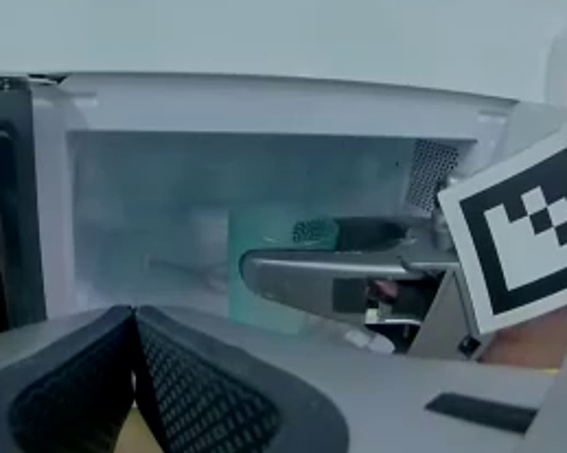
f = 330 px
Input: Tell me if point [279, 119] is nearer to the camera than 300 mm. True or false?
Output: true
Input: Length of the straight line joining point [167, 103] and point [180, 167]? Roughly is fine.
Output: 268 mm
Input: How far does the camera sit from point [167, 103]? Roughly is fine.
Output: 149 mm
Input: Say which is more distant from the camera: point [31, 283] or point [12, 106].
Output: point [31, 283]
